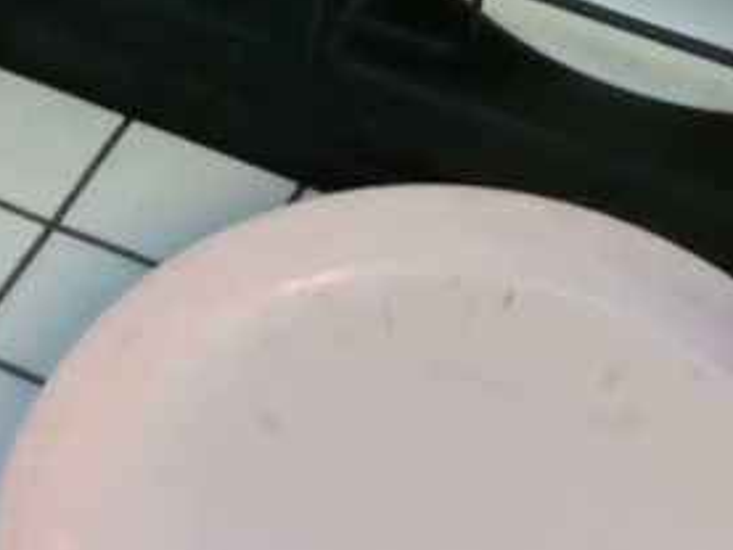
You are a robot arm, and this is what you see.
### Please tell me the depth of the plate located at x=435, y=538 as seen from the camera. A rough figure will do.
Depth: 36 centimetres.

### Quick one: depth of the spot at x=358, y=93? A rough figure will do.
I'd estimate 40 centimetres.

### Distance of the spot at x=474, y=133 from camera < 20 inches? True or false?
true

